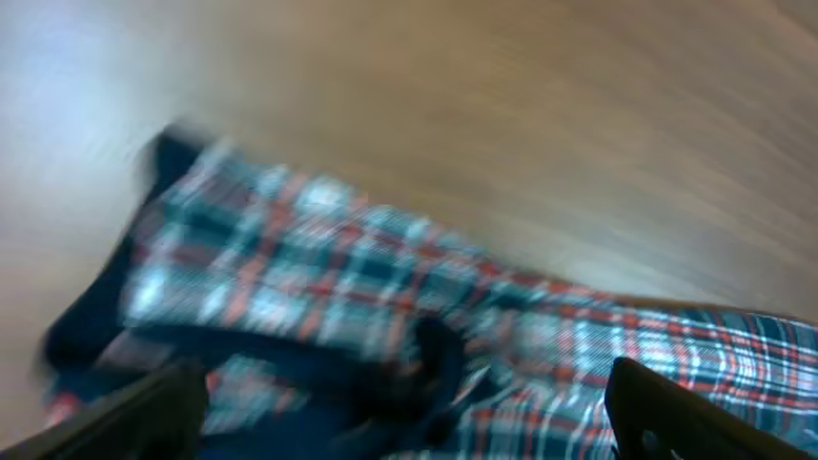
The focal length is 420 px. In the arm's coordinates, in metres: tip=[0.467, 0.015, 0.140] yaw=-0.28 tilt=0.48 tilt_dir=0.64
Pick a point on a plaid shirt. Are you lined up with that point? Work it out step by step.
Plaid shirt: pixel (358, 288)
Where the gripper would land: (328, 268)
Error right in the picture ~ 0.018 m
Error up in the picture ~ -0.012 m
Picture right, in the arm's axes = (cos(yaw), sin(yaw)) = (cos(-0.28), sin(-0.28)) = (0.961, -0.276)
Picture up, in the arm's axes = (-sin(yaw), cos(yaw)) = (0.276, 0.961)
Move = error right * picture right + error up * picture up = 0.018 * (0.961, -0.276) + (-0.012) * (0.276, 0.961) = (0.014, -0.017) m
New position = tip + move = (0.467, 0.015) + (0.014, -0.017) = (0.481, -0.002) m
Length of the move = sqrt(0.014**2 + (-0.017)**2) = 0.022 m
Lined up (within 0.02 m)? 0.022 >= 0.02, so no
